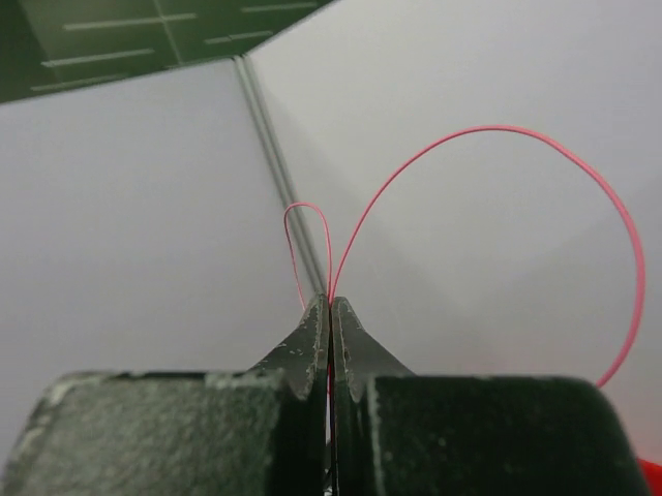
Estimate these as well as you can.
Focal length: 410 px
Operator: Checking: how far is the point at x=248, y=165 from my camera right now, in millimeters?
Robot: ~934 millimeters
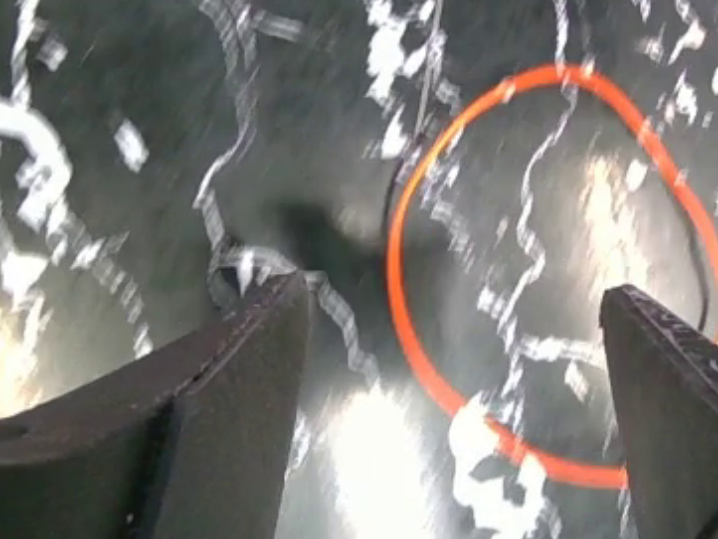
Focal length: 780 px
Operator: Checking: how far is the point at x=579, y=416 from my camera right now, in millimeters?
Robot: ~231 millimeters
